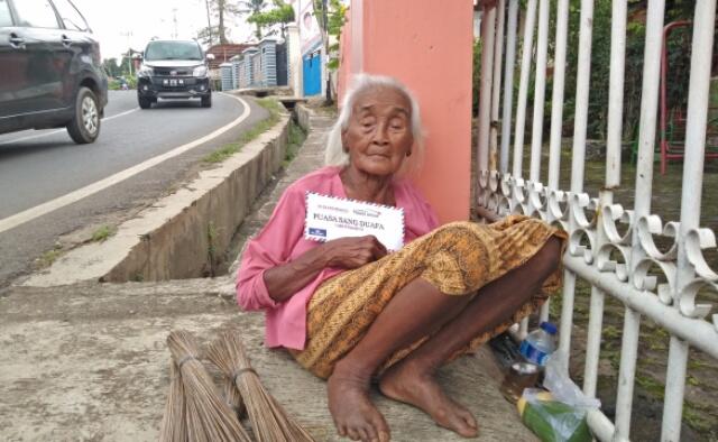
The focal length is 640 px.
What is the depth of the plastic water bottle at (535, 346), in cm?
200.6
